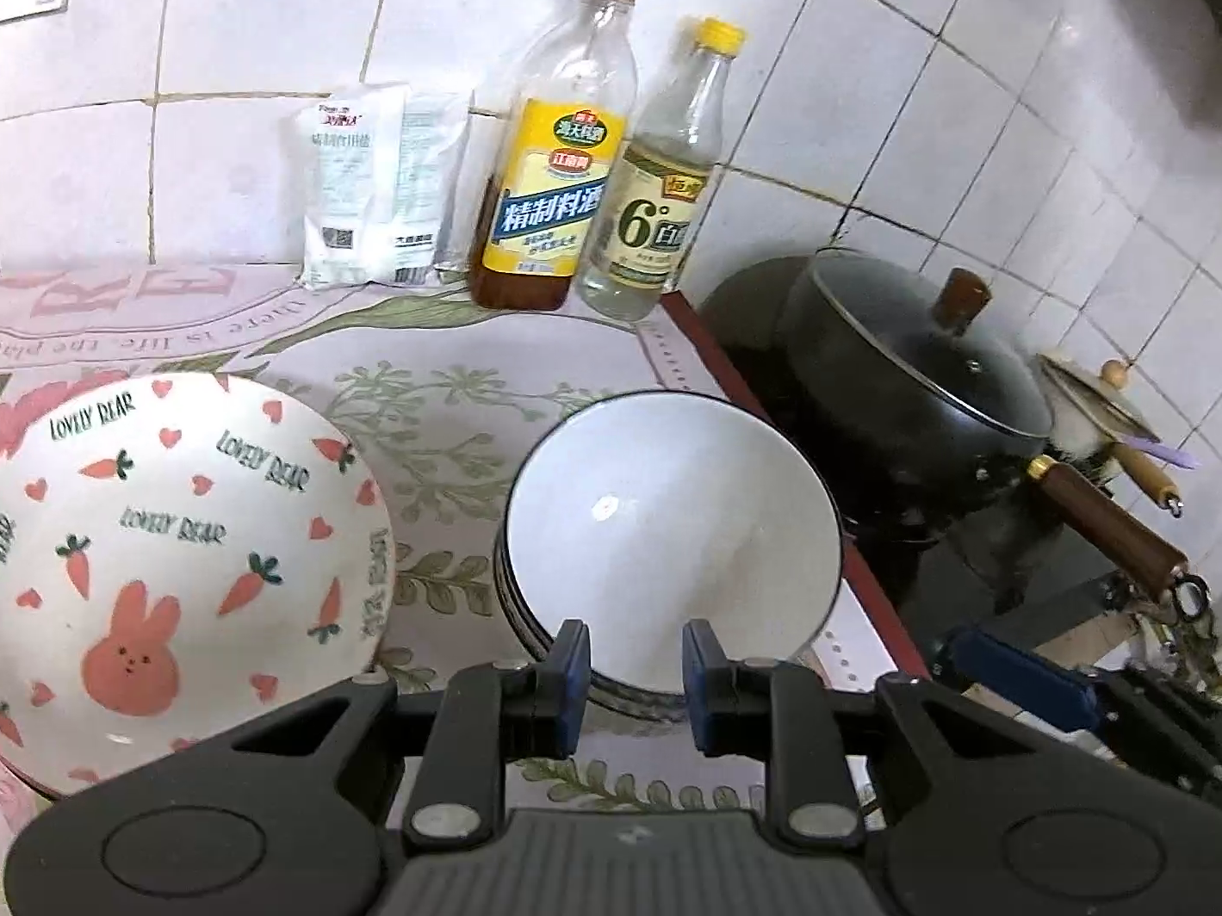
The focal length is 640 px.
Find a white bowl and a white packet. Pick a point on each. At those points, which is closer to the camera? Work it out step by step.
White bowl: pixel (654, 510), depth: about 25.9 cm
White packet: pixel (381, 153), depth: about 36.8 cm
Comparison: 25.9 < 36.8
Closer to the camera: white bowl
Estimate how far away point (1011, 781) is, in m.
0.060
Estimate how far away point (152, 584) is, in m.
0.206
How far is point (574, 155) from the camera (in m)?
0.393
